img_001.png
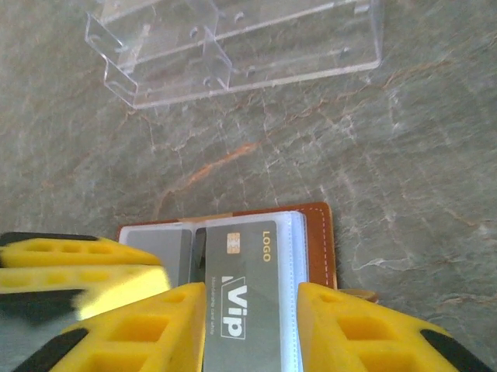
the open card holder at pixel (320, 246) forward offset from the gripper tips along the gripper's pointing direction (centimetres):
5
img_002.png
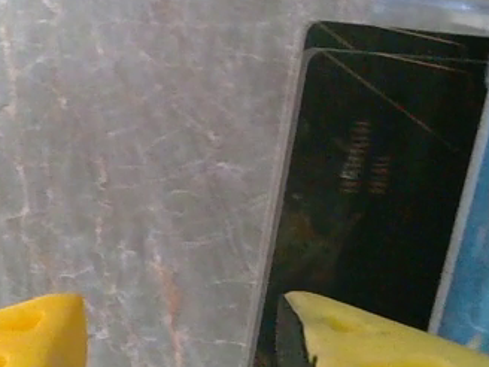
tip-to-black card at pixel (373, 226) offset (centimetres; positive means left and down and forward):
(-4, 0, 3)
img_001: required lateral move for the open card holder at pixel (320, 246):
right
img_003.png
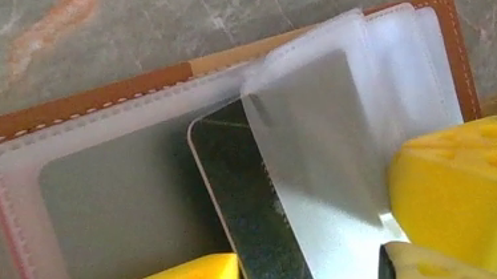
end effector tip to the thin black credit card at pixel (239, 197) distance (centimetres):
2
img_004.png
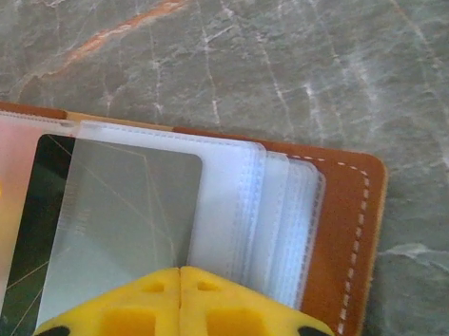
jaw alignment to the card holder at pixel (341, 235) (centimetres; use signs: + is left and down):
(-3, -2)
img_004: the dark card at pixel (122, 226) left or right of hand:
left
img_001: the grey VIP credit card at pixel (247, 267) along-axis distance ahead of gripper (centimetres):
5
